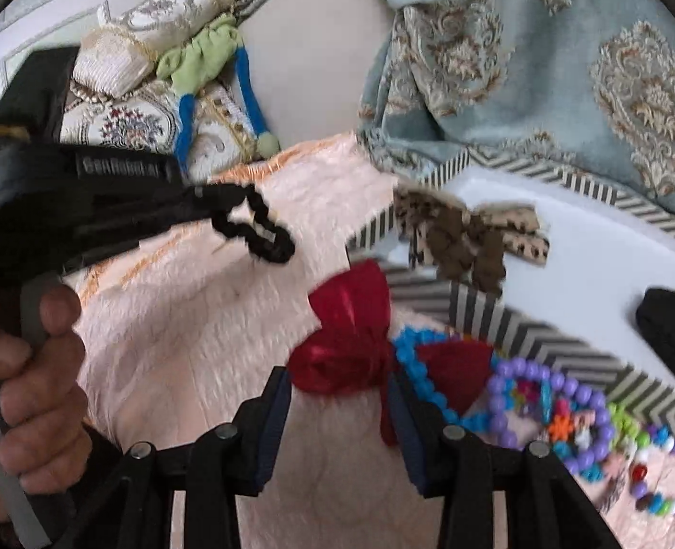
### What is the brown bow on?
The tray with the striped rim.

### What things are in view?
Bows, beaded bracelets, a striped-edge tray, patterned fabrics, a hand holding a black tool, and gripper jaws are in view.

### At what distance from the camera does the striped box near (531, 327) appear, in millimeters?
About 116 mm from the camera.

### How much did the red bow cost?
Can't tell from the photo.

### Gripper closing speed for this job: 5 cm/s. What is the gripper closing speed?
The gripper closing speed is 5 cm/s.

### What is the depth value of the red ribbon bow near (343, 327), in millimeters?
Estimated at 155 mm.

